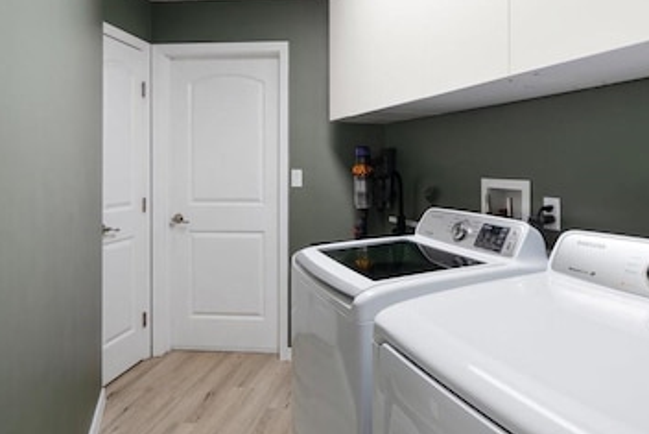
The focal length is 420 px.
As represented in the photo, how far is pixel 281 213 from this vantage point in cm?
291

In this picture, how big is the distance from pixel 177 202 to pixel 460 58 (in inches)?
92.6

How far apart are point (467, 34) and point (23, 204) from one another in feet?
4.40

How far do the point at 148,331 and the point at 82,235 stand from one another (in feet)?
4.37

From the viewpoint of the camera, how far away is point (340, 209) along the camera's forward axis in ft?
9.32

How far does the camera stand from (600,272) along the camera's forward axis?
96 centimetres

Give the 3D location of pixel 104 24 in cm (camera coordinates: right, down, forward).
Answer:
(-121, -109, 241)

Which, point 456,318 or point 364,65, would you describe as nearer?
point 456,318

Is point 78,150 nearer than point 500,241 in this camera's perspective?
No

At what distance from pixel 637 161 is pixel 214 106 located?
99.2 inches

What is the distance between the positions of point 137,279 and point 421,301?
2.47 m

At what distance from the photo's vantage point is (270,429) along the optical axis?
2.30 m

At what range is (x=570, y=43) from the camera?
84cm

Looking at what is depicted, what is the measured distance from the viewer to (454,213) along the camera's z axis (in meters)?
1.62

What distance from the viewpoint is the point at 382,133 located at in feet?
8.90

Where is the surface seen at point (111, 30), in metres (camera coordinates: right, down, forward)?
(-1.19, -1.08, 2.46)

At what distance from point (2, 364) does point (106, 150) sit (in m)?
1.67

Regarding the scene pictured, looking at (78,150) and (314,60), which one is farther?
(314,60)

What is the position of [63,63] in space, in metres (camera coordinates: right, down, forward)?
(-0.91, -0.56, 1.58)

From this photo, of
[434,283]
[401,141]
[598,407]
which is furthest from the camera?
[401,141]

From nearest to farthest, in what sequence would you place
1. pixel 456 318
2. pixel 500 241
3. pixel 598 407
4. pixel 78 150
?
pixel 598 407, pixel 456 318, pixel 500 241, pixel 78 150

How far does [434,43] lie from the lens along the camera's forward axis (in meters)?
1.33

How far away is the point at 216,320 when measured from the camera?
314 centimetres
